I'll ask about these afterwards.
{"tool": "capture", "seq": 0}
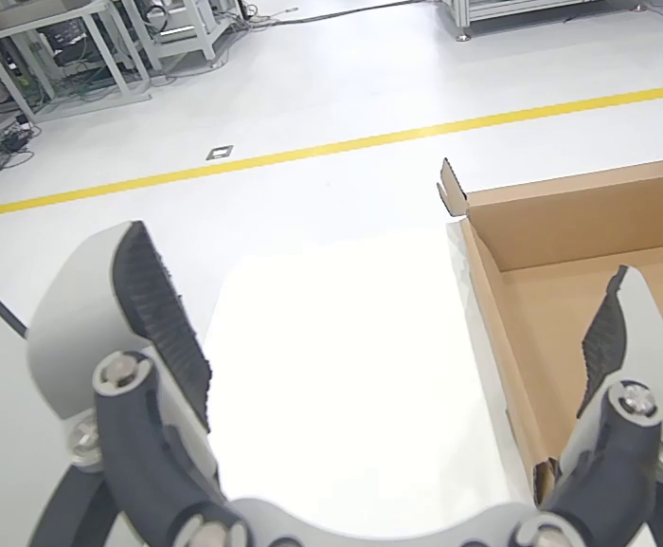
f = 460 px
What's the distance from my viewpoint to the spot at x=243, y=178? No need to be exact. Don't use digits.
Two hundred nine centimetres.

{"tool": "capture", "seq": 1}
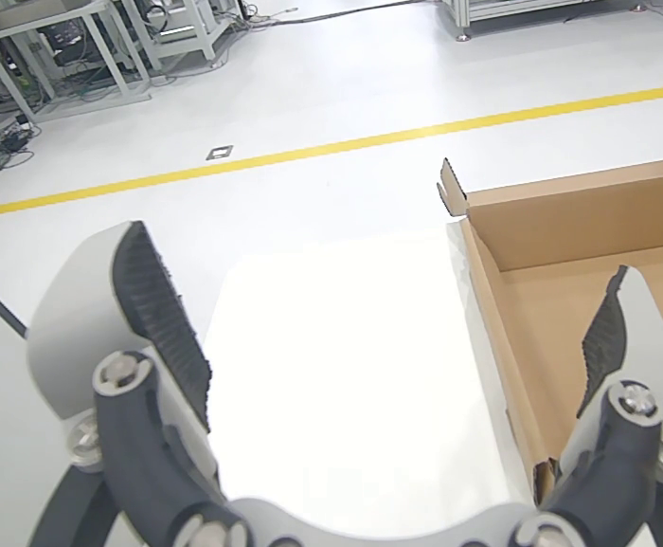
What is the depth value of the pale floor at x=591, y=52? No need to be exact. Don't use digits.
Two hundred twenty-two centimetres.

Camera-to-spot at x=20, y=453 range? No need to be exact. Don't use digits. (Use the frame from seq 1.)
Fifty-two centimetres.

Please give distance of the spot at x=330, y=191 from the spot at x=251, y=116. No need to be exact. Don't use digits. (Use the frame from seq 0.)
One hundred three centimetres.

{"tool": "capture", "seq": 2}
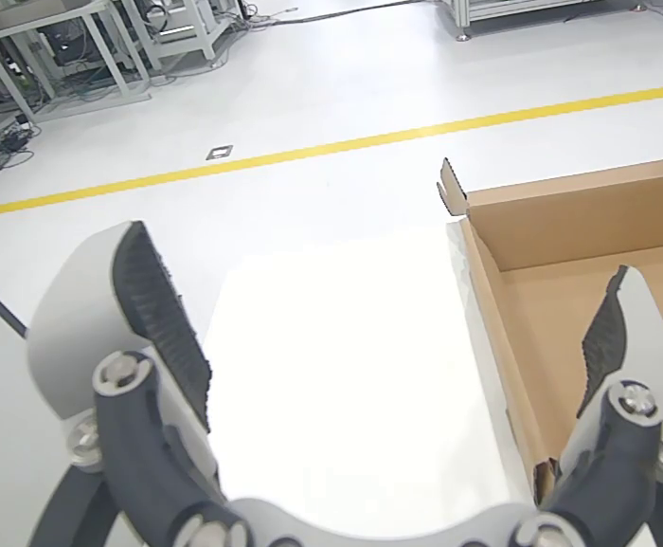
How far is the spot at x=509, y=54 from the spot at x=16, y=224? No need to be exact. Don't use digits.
Two hundred seventy-four centimetres.

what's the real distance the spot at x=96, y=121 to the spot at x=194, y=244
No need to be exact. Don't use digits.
One hundred eighty-nine centimetres.

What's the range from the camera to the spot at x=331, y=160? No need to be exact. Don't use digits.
Two hundred two centimetres.

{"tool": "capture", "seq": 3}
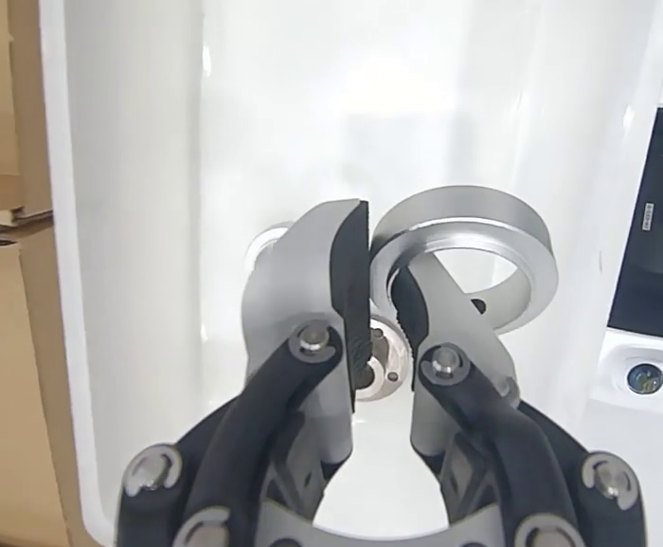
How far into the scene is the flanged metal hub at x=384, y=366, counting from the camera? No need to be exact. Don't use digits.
Twenty-six centimetres.

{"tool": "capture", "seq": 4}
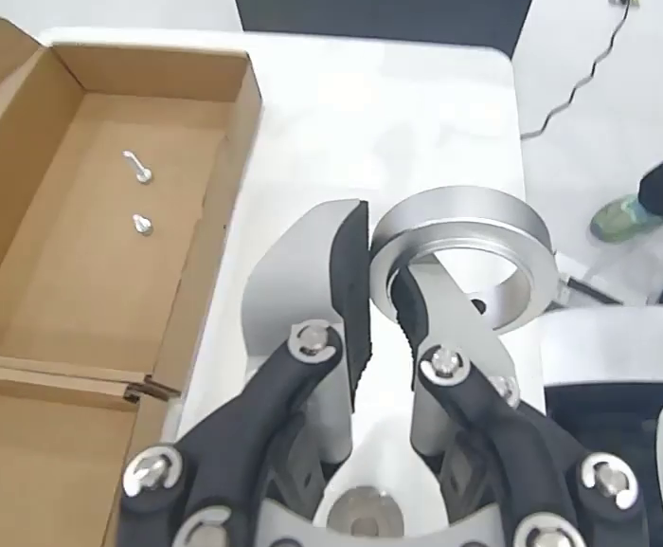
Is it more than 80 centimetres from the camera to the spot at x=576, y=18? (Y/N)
Y.

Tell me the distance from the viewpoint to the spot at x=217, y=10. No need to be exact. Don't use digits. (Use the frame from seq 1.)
Three hundred eighty-two centimetres.

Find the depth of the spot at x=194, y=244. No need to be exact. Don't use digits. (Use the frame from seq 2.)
One hundred eighty-two centimetres.

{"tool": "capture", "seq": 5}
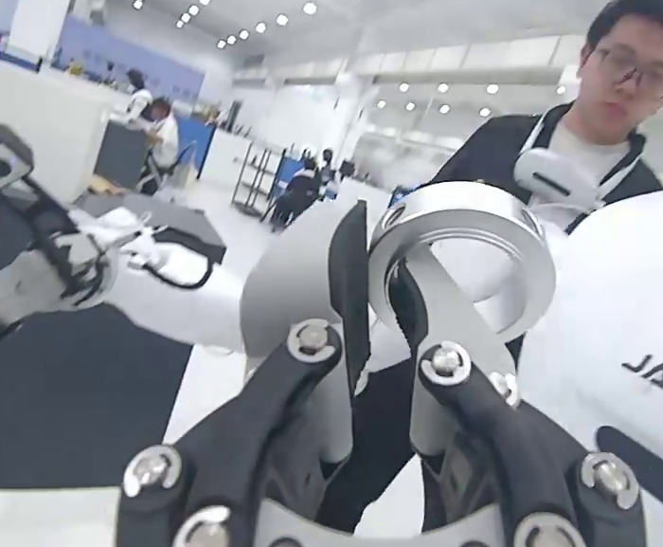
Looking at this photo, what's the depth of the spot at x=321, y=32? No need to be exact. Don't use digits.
Seven hundred fifteen centimetres.

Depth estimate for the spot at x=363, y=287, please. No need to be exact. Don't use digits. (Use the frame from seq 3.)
Eleven centimetres.

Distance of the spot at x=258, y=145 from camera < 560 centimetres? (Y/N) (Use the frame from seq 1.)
Y.

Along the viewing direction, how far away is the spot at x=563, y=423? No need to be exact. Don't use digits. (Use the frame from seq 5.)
Twenty-five centimetres.

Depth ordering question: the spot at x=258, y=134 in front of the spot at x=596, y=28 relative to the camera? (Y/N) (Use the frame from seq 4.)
Y.

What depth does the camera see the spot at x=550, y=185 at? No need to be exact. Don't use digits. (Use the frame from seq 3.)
Twenty-three centimetres.

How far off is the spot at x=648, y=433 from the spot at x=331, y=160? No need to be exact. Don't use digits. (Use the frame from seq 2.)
Two hundred two centimetres.

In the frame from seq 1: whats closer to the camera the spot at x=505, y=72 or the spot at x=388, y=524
The spot at x=388, y=524.

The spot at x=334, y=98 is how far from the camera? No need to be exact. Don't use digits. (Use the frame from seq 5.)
Six hundred eighty-two centimetres.

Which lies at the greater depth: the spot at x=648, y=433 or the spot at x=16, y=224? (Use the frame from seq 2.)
The spot at x=16, y=224.

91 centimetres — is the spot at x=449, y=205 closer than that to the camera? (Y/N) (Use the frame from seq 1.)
Y.

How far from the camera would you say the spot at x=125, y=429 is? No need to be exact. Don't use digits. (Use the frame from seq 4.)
Thirty-seven centimetres.

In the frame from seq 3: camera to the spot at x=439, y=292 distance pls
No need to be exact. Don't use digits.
Eleven centimetres.

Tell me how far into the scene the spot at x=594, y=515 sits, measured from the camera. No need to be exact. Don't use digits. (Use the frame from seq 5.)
Seven centimetres.

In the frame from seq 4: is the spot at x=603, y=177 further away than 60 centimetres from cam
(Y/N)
Y.

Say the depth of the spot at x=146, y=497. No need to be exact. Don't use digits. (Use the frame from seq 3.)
Seven centimetres.

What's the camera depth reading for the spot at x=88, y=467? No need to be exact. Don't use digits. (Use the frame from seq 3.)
Twenty-three centimetres.

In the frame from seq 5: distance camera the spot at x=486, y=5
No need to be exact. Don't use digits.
Five hundred sixty-two centimetres.

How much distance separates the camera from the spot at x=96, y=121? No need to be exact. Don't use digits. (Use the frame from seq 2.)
Three hundred ten centimetres.

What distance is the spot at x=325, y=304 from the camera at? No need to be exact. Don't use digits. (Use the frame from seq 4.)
Nine centimetres.

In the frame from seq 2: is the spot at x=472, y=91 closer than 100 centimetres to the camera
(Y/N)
N.

